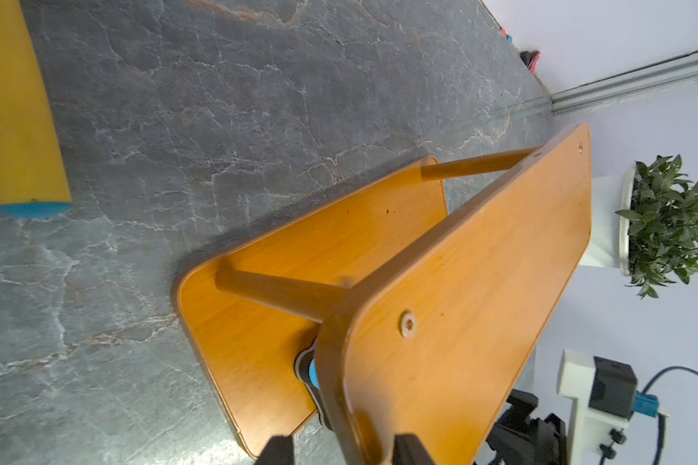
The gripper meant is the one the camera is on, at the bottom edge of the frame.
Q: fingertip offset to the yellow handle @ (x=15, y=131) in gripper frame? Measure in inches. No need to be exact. left by 5 in; up by 3 in; forward by 3 in
